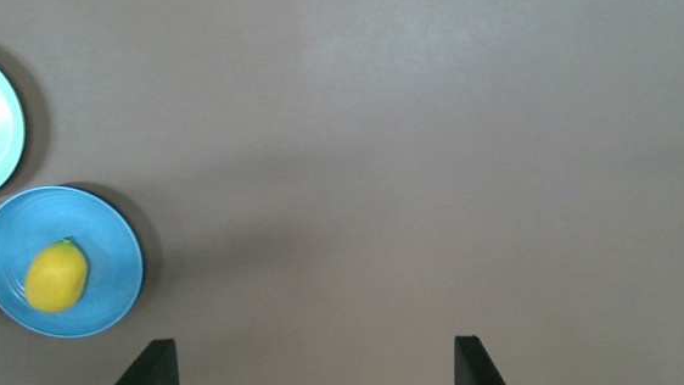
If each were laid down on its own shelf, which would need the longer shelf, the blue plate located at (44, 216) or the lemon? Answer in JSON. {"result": "the blue plate"}
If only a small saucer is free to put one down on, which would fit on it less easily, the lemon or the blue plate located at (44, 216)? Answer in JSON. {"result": "the blue plate"}
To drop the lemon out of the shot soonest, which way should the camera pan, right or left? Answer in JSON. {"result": "right"}
